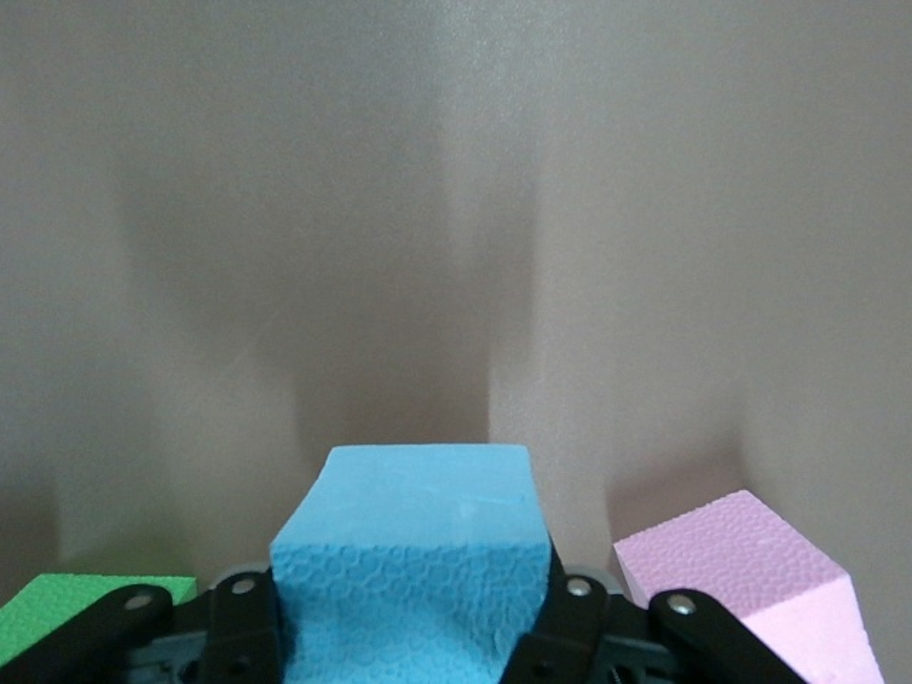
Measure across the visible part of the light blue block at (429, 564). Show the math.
Real size ≈ 5.6 cm
Opposite edges: (272, 564), (547, 564)
Size in the image = 547 − 272 = 275 px
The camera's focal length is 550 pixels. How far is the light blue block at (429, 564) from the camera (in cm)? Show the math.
Distance from the camera = focal length × real size / size in the image = 550 × 5.6 / 275 = 11.2 cm
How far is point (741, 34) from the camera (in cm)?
19.4
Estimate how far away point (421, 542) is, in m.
0.112
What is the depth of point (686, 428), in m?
0.221
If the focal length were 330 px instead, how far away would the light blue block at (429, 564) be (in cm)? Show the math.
Distance from the camera = focal length × real size / size in the image = 330 × 5.6 / 275 = 6.7 cm
